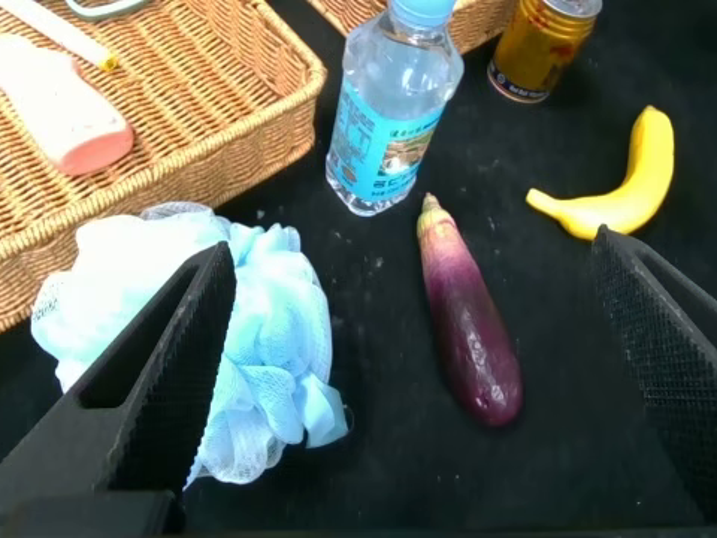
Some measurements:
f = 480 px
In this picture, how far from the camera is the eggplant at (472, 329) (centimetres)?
About 29.6 centimetres.
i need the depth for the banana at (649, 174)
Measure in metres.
It's about 0.397 metres away.
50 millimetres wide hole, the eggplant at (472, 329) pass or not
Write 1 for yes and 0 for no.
1
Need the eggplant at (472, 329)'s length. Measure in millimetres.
Maybe 164 millimetres.
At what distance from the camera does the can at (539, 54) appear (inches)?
Maybe 16.1 inches.
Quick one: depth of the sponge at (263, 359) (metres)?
It's 0.211 metres away.
